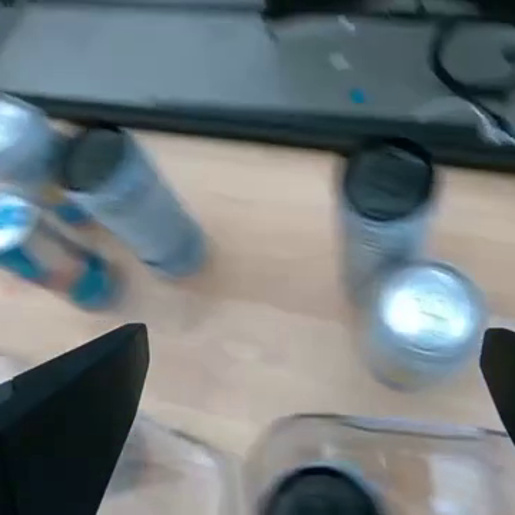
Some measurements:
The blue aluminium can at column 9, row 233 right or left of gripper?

left

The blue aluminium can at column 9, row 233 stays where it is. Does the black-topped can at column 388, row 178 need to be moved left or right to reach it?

left

